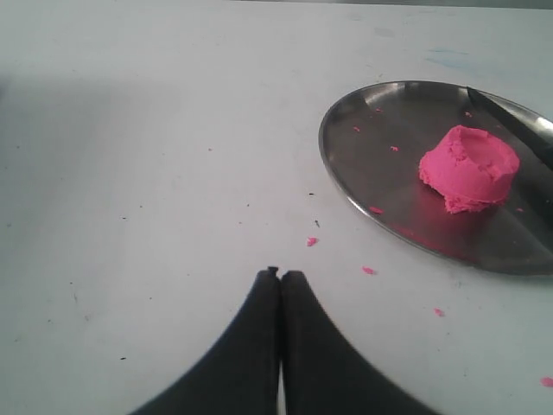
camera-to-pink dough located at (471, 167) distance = 33 centimeters
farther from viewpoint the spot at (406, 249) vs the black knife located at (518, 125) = the black knife located at (518, 125)
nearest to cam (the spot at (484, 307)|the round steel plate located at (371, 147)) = the spot at (484, 307)
